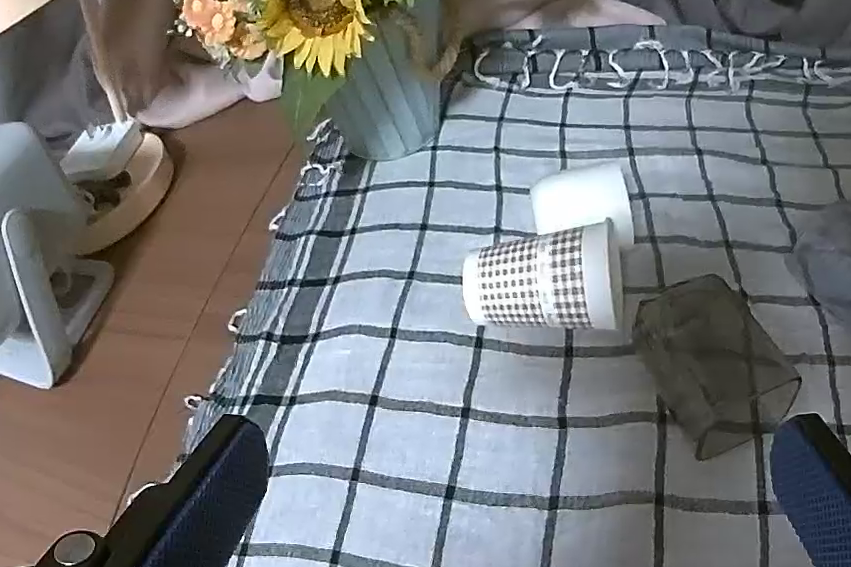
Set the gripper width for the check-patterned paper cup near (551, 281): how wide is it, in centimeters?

5.5

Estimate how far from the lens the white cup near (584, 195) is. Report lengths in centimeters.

40.7

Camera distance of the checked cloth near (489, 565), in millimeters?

297

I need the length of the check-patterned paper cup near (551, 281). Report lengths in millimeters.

97

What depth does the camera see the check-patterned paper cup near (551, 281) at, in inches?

14.2

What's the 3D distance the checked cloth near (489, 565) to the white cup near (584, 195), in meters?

0.239

